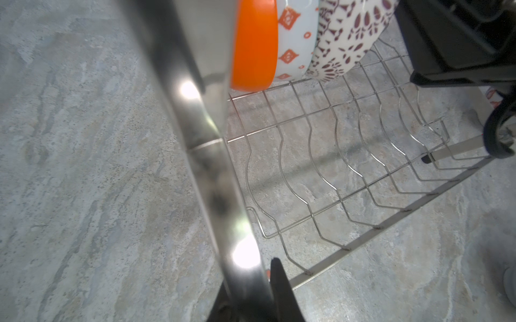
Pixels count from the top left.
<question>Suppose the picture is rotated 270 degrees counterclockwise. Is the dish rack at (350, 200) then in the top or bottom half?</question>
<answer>bottom</answer>
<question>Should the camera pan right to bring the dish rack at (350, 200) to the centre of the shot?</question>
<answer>yes</answer>
